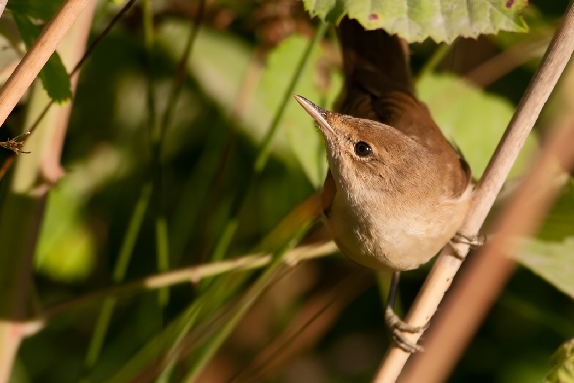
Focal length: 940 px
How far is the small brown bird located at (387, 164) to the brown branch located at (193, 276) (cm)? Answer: approx. 6.6 cm
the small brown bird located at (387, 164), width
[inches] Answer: approx. 1.5 in
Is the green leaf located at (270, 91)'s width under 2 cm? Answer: no
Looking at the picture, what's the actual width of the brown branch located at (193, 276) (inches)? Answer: approx. 0.2 in
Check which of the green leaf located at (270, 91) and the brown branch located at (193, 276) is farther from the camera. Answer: the green leaf
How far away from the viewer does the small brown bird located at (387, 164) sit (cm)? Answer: approx. 27.8 cm
